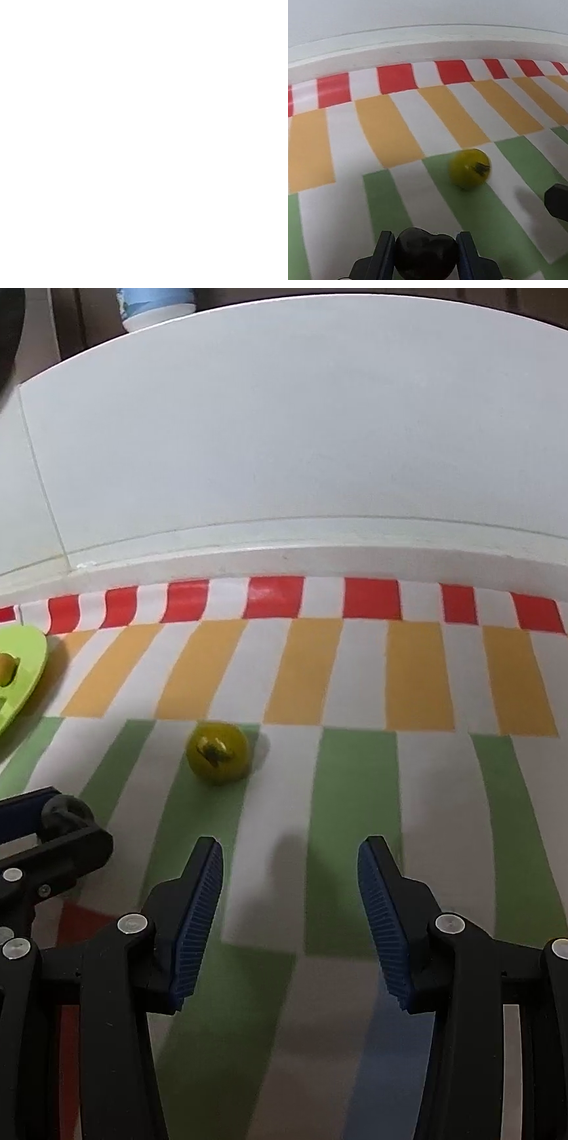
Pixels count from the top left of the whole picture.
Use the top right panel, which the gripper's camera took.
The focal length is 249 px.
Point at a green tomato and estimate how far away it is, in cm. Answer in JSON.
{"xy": [469, 169], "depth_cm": 16.3}
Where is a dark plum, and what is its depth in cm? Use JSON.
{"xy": [426, 262], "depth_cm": 10.5}
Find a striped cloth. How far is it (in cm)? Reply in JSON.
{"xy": [388, 127], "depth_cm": 22.1}
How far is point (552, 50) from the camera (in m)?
0.350
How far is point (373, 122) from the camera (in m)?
0.226
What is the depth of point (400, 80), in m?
0.274
